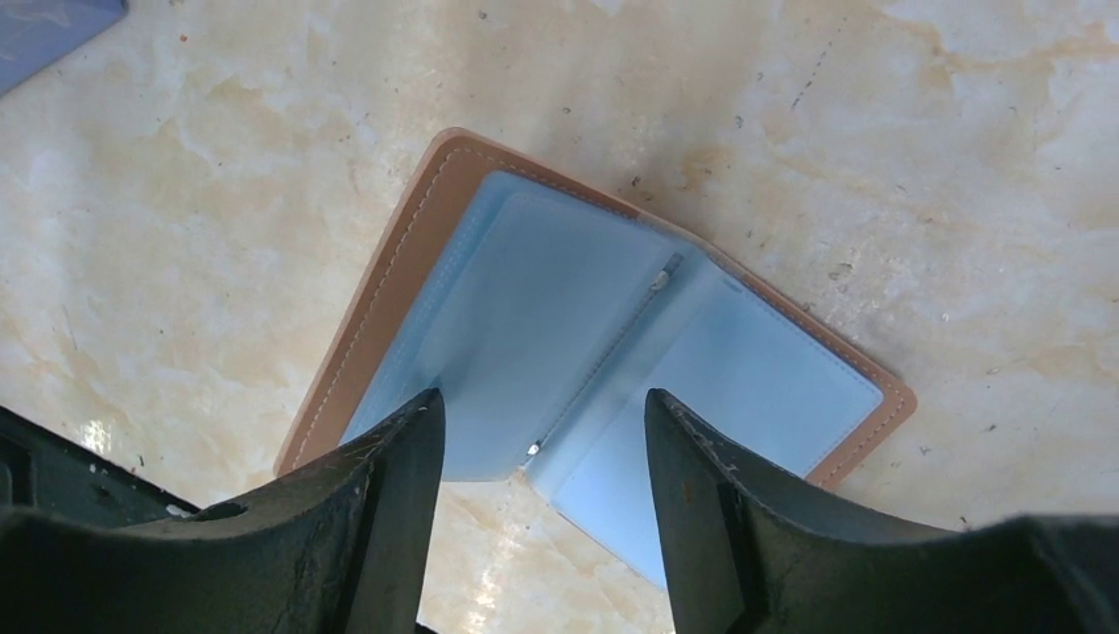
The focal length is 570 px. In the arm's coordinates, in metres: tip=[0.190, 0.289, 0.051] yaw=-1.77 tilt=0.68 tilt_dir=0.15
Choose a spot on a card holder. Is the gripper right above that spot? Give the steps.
Card holder: at (554, 304)
Going straight down, the gripper lands at: (550, 392)
Offset right in the image ≈ 0.004 m
Offset up in the image ≈ 0.026 m
Image right, in the arm's axes = (cos(yaw), sin(yaw)) = (cos(-1.77), sin(-1.77)) = (-0.198, -0.980)
Image up, in the arm's axes = (-sin(yaw), cos(yaw)) = (0.980, -0.198)
Move = offset right · image right + offset up · image up = 0.004 · (-0.198, -0.980) + 0.026 · (0.980, -0.198) = (0.025, -0.009) m
Target = tip + move = (0.190, 0.289) + (0.025, -0.009) = (0.215, 0.280) m
Length of the move = √(0.025² + (-0.009)²) = 0.027 m
Lined up (within 0.02 m)? 0.027 ≥ 0.02, so no
